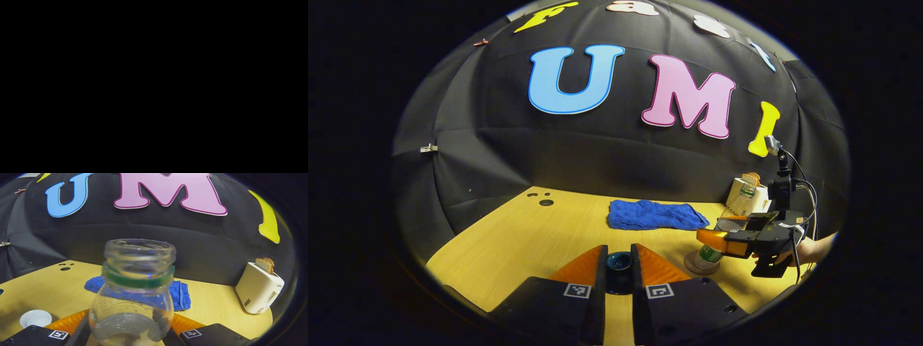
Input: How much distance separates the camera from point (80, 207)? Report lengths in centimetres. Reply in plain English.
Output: The depth is 43cm.
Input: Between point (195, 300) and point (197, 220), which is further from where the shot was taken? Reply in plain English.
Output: Farther: point (197, 220)
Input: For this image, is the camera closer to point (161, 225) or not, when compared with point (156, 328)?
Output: Nope.
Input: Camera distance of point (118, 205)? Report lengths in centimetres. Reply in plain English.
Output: Somewhere near 43cm.
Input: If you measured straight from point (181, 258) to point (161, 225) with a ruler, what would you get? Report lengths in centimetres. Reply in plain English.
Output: That's roughly 17cm.
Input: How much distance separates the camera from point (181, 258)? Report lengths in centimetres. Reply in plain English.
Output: Close to 49cm.
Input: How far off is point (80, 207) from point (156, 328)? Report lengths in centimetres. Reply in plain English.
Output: It's about 59cm.
